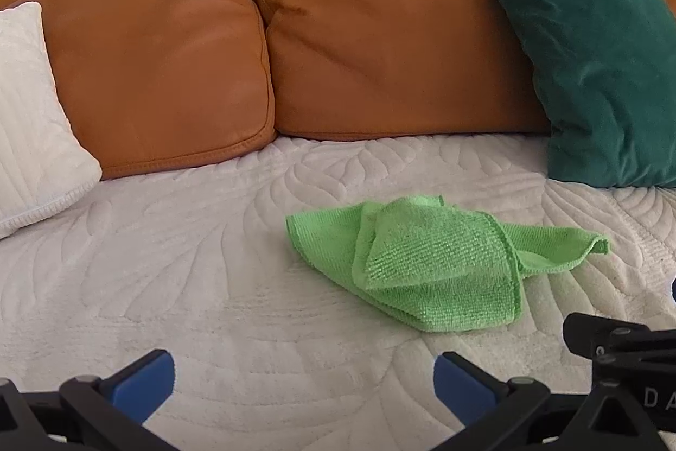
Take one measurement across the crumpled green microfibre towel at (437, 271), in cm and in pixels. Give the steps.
Physical size: about 7.1 cm
Edge pixels: (424, 331), (453, 206)
Size in pixels = sqrt((453 - 424)^2 + (331 - 206)^2) = 128 px
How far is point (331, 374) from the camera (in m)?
0.21
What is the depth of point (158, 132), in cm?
43.8
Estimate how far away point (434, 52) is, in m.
0.46
